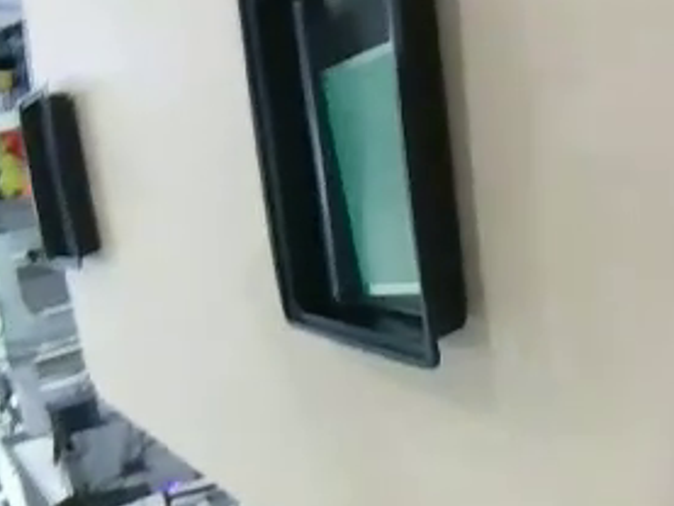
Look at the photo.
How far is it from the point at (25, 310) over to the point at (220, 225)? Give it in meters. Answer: 1.940 meters
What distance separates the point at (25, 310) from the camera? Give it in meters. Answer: 2.373 meters
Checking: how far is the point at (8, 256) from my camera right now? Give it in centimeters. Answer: 237.6 centimeters
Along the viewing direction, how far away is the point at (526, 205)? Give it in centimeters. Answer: 35.1 centimeters
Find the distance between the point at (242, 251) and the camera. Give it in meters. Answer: 0.589 meters
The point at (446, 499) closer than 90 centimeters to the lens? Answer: Yes
